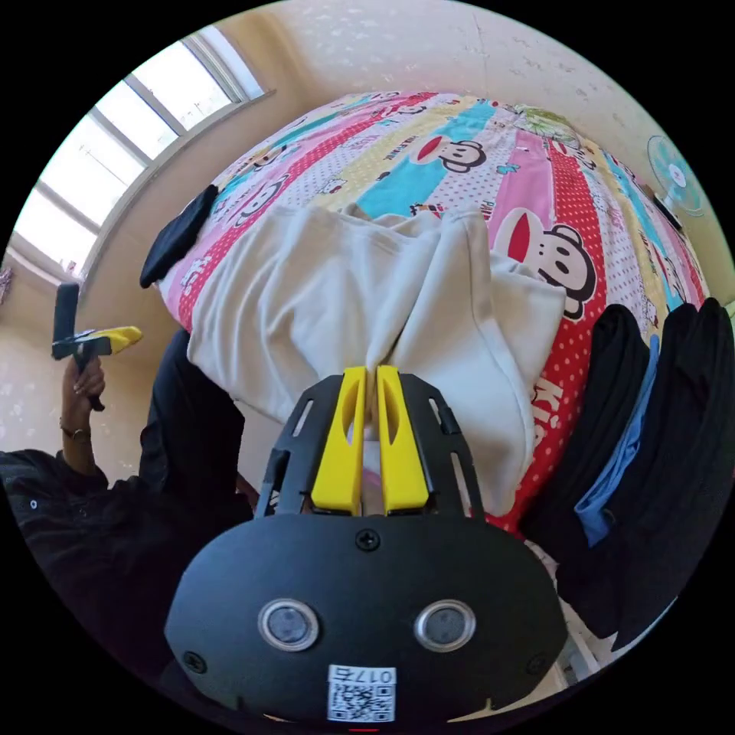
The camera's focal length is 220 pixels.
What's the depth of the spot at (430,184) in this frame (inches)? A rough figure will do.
14 in
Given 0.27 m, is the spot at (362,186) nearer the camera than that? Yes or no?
No
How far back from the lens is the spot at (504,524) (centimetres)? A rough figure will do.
19 cm
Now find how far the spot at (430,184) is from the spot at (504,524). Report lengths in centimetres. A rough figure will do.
62 cm
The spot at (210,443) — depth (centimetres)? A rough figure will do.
40 cm
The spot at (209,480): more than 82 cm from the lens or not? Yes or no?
No
